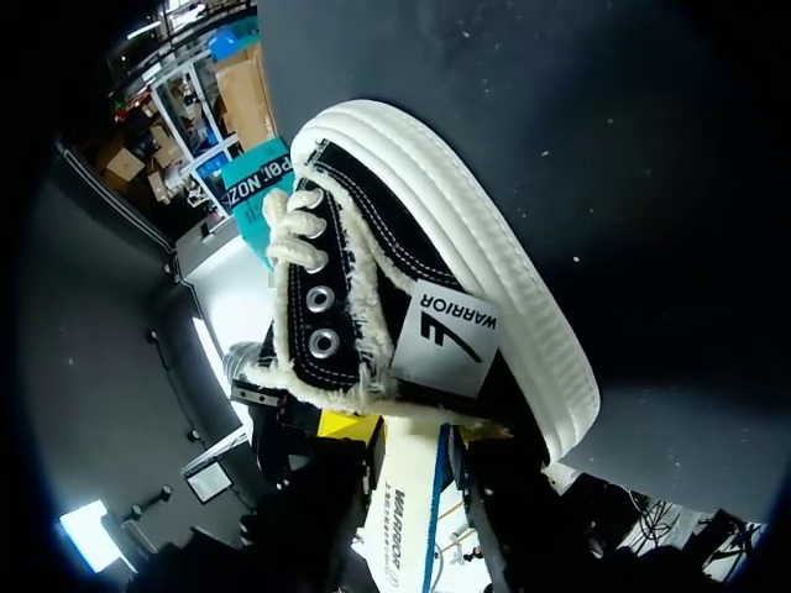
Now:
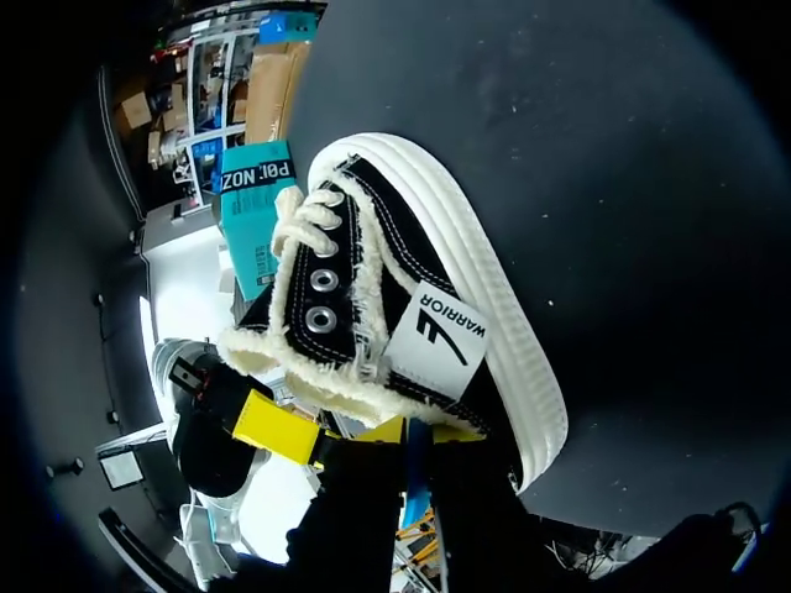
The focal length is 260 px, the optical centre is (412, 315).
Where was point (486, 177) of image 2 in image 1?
[465, 121]
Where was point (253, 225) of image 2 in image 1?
hidden
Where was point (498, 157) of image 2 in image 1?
[470, 94]
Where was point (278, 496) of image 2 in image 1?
hidden
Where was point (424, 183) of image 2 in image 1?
[397, 150]
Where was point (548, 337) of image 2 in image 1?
[581, 299]
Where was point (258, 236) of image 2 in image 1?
hidden
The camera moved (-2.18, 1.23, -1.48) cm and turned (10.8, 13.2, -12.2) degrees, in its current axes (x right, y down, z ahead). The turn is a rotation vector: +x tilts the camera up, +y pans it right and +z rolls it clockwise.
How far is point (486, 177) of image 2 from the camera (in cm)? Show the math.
Same point in image 1: (465, 121)
Lens distortion: too large to triangulate
Depth ≈ 11.2 cm
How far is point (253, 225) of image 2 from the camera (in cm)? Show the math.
Same point in image 1: hidden, so can't triangulate
Depth ≈ 35.9 cm
